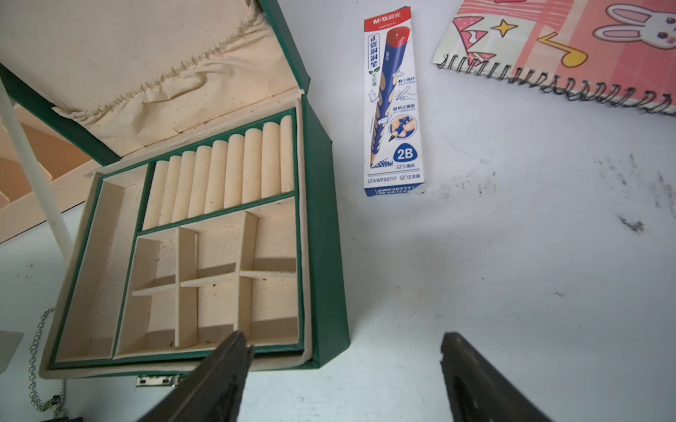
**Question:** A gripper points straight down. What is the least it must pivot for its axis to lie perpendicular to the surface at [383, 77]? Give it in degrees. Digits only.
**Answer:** 0

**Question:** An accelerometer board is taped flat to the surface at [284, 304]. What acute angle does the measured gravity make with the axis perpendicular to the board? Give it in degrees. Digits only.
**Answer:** 4

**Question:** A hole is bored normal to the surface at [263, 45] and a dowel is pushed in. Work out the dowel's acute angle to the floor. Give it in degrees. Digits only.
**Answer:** 26

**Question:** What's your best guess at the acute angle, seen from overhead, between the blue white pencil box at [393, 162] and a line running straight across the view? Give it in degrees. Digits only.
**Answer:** 88

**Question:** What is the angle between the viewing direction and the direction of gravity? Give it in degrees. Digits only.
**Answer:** 26

